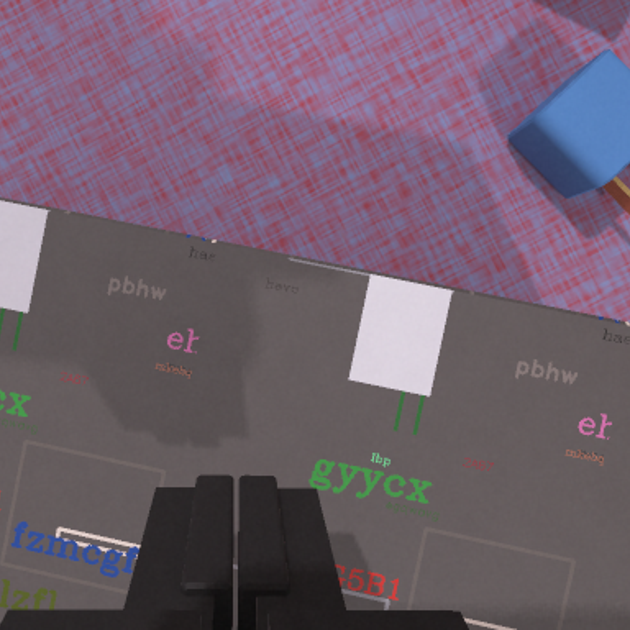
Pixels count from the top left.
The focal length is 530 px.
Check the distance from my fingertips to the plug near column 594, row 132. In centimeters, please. 15
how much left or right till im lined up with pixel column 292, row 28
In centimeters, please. right 2
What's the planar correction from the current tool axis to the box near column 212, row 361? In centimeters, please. left 1; up 2
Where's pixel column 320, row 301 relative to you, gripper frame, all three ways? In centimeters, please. right 2; up 3; forward 3
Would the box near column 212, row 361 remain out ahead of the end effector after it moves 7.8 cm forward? No
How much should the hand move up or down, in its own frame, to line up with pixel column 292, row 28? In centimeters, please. up 11
